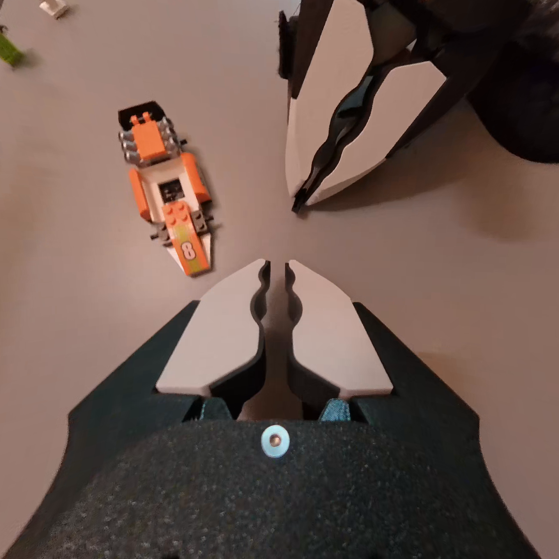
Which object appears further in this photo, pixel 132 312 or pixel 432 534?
pixel 132 312

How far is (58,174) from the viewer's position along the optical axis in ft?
0.58

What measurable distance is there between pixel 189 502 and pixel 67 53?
320 mm

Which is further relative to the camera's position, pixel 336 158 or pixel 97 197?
pixel 97 197

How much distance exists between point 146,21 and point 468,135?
287 mm

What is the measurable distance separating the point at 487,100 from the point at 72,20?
0.35m

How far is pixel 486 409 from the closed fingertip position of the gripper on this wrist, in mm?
162

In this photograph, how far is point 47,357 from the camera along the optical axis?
0.15m

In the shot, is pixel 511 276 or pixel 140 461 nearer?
pixel 140 461

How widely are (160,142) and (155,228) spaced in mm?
57

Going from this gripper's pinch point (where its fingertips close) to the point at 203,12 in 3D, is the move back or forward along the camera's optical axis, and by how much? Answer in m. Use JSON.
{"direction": "forward", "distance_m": 0.063}

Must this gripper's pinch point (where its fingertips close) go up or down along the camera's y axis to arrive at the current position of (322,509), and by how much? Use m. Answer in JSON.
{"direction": "down", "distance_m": 0.049}

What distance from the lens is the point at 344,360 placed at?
0.234 feet

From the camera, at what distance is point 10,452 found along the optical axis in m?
0.14

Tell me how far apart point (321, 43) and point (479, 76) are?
0.08 m

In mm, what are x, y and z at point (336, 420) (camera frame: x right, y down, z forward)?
(14, 33, 56)

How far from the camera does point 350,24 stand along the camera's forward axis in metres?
0.10

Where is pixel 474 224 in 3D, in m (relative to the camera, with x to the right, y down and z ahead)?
(0.143, -0.041, 0.173)

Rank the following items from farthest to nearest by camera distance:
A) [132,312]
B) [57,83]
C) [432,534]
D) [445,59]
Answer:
[57,83], [132,312], [445,59], [432,534]

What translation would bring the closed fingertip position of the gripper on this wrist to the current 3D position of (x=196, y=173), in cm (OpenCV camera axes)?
(-5.6, -6.4, 1.8)

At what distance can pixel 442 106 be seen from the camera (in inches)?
4.77

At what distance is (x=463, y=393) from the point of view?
0.495ft

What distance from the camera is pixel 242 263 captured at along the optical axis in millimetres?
166

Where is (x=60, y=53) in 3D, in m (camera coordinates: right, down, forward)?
(-0.184, -0.189, 0.196)

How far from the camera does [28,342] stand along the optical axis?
154 millimetres

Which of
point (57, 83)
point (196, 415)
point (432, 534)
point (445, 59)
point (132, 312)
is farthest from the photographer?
point (57, 83)

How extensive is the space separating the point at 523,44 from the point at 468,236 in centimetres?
14.9
